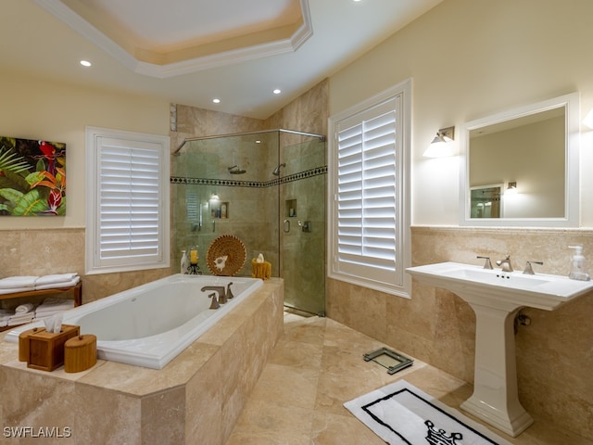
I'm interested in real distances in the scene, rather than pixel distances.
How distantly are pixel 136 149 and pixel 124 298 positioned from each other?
6.59 feet

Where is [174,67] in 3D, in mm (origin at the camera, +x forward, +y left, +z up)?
(2906, 1212, 1544)

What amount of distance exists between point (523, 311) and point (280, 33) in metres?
2.79

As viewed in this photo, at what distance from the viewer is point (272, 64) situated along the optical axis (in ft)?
9.24

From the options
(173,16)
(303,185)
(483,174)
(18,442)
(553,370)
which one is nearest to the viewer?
(18,442)

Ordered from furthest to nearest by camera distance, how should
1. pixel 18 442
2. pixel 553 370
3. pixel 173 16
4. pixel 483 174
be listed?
pixel 173 16 > pixel 483 174 > pixel 553 370 > pixel 18 442

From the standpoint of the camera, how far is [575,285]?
1347 mm

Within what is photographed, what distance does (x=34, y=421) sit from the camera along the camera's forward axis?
3.95 feet

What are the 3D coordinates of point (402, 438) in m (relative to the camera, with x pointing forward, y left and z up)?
(1.49, -0.54, -1.10)

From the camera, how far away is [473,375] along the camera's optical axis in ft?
6.33

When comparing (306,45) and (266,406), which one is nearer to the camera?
(266,406)

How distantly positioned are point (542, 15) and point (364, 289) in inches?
87.6

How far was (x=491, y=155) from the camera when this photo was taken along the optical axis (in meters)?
1.86

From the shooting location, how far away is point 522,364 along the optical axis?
1708 mm

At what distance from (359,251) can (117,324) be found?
2.04m

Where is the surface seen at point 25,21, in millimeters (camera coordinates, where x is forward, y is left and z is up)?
(2139, 1984, 1468)

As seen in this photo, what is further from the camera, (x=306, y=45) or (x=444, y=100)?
(x=306, y=45)

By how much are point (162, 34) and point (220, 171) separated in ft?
4.72

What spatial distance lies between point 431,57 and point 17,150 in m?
3.82

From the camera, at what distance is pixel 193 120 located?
12.5 ft

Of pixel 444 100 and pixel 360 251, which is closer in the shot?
pixel 444 100

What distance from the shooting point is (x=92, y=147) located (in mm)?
3217

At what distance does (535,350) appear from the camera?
1652 millimetres
